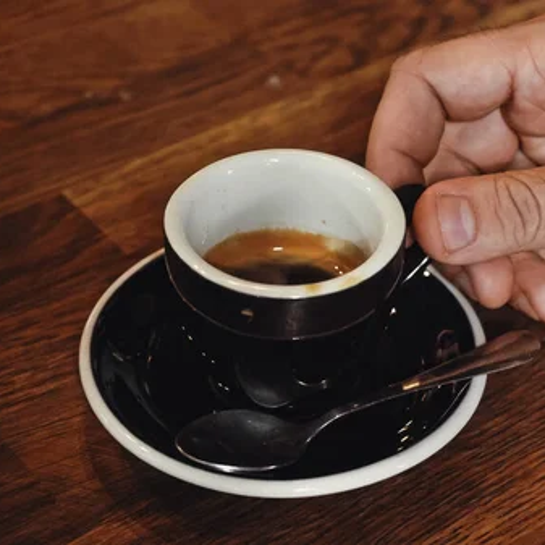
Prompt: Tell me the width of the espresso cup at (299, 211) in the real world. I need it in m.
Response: roughly 0.073 m

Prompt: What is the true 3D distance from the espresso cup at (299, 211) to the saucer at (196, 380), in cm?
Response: roughly 6.2 cm

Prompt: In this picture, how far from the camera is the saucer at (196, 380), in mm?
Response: Roughly 441 mm from the viewpoint.

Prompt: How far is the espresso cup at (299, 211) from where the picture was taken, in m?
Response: Roughly 0.466 m from the viewpoint.

